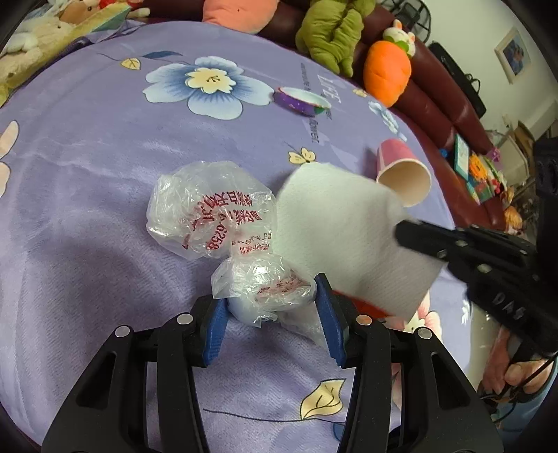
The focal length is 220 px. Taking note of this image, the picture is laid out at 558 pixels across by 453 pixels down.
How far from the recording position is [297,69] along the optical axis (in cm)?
33.1

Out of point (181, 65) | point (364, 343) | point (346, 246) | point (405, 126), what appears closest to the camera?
point (364, 343)

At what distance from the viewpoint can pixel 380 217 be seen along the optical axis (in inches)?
5.33

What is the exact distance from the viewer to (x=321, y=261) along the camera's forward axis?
0.456ft

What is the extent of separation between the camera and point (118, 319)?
0.09 meters

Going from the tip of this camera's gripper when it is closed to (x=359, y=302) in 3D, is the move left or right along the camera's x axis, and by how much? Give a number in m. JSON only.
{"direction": "right", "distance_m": 0.061}

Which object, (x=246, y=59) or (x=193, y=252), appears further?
(x=246, y=59)

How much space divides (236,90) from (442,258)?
271 mm

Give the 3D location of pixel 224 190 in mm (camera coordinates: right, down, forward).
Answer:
(-23, -17, 100)

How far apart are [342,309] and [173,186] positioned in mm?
92

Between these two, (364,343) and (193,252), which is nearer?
(364,343)

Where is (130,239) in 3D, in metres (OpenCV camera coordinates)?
(-0.089, 0.008, 0.113)

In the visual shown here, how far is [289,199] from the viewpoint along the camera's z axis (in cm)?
14.7

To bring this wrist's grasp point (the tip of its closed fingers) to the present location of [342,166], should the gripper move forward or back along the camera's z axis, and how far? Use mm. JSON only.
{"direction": "forward", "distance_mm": 106}

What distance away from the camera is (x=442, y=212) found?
0.34 m

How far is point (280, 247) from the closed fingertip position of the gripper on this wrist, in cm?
2.4

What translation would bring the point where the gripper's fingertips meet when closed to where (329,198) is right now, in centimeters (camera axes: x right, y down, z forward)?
(3.9, -5.4, 1.4)

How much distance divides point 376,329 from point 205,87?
0.27 meters

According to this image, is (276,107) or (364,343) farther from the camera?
(276,107)

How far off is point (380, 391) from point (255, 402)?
0.10m

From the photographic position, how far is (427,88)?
2.569ft

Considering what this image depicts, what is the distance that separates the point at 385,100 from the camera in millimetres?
709

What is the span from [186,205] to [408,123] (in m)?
1.12

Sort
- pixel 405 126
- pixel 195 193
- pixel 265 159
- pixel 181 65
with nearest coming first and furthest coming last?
pixel 195 193
pixel 265 159
pixel 181 65
pixel 405 126

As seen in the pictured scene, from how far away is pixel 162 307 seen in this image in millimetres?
105

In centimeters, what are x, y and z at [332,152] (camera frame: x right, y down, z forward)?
(7.2, -8.9, 24.0)

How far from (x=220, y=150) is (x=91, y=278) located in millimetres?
141
